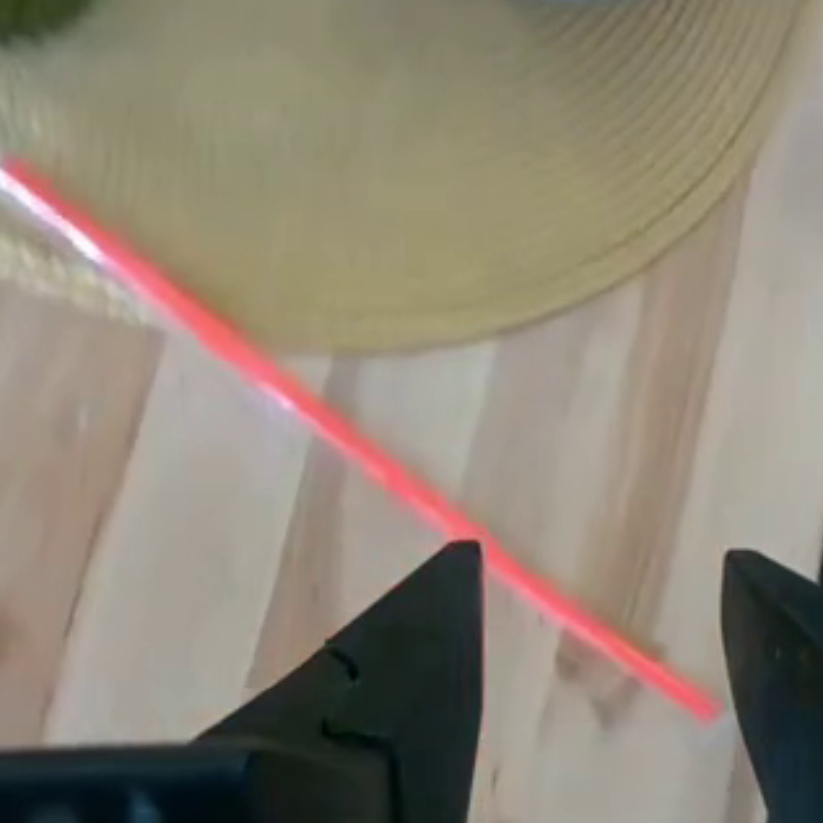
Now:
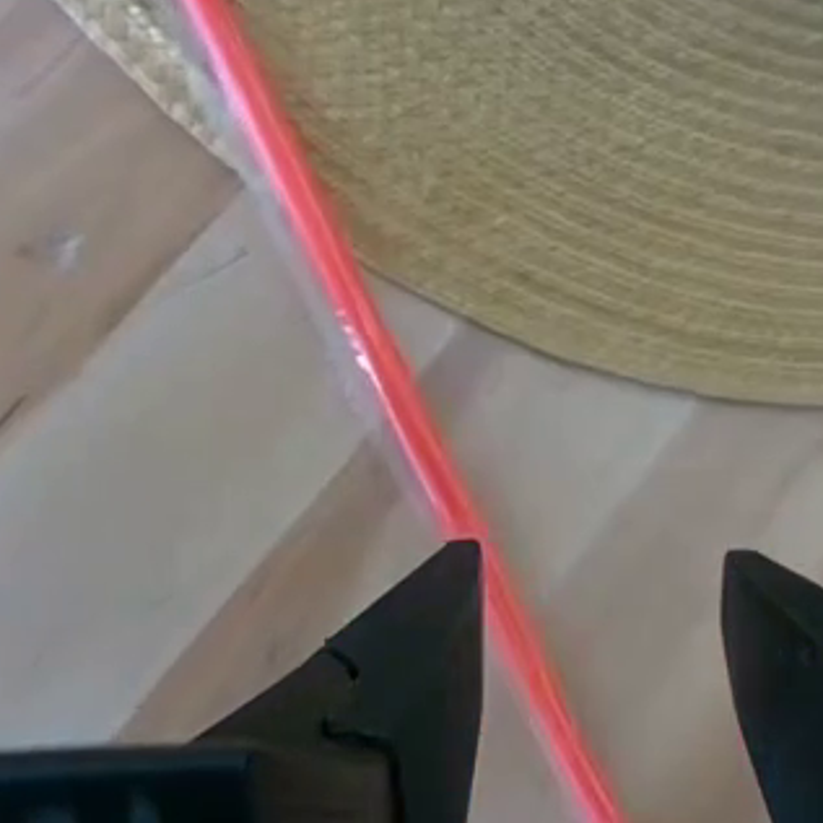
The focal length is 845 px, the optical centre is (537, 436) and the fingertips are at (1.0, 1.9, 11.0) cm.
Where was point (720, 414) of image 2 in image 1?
[512, 339]
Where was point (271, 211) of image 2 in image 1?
[191, 343]
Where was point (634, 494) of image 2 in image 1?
[483, 411]
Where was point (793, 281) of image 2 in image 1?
[518, 239]
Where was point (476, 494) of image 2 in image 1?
[389, 451]
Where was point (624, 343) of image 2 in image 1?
[432, 325]
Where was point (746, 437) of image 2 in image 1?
[534, 347]
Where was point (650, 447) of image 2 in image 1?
[478, 379]
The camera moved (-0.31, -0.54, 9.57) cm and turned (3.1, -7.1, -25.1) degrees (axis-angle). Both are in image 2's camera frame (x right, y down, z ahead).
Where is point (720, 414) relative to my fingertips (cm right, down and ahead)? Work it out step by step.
Match in image 1: (512, 339)
Lens distortion: small
Without the rotation = (512, 339) rotated by (-3.1, 7.1, 25.1) degrees = (647, 404)
Disparity in x = 647 - 720 = -73 px
Pixels from centre = 647 - 537 = 110 px
Depth = (focal length * move right - pixels from centre * move ahead) / disparity = (845 * (-0.31) - 110 * 9.57) / (-73) = (-261.95 - 1052.7) / (-73) = -1314.65 / (-73) = 18.0 cm
Right of the camera = (x - centre x) * depth / focal length = (720 - 537) * 18.0 / 845 = 3.9 cm
Down from the camera = (y - centre y) * depth / focal length = (414 - 436) * 18.0 / 845 = -0.5 cm
Offset = (right, down, depth) - fingertips = (3.9, -0.5, 18.0) - (1.0, 1.9, 11.0) = (2.9, -2.4, 7.0) cm
Between the fingers? no
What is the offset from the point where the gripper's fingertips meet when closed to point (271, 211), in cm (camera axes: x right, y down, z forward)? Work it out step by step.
Match in image 1: (191, 343)
Lens distortion: small
Without the rotation = (191, 343) rotated by (-3.1, 7.1, 25.1) degrees = (365, 281)
Disparity in x = 365 - 271 = 94 px
Pixels from centre = 365 - 537 = -172 px
Depth = (focal length * move right - pixels from centre * move ahead) / disparity = (845 * (-0.31) - (-172) * 9.57) / 94 = (-261.95 - (-1646.04)) / 94 = 1384.09 / 94 = 14.7 cm
Right of the camera = (x - centre x) * depth / focal length = (271 - 537) * 14.7 / 845 = -4.6 cm
Down from the camera = (y - centre y) * depth / focal length = (211 - 436) * 14.7 / 845 = -3.9 cm
Offset = (right, down, depth) - fingertips = (-4.6, -3.9, 14.7) - (1.0, 1.9, 11.0) = (-5.6, -5.8, 3.7) cm
Between the fingers? no
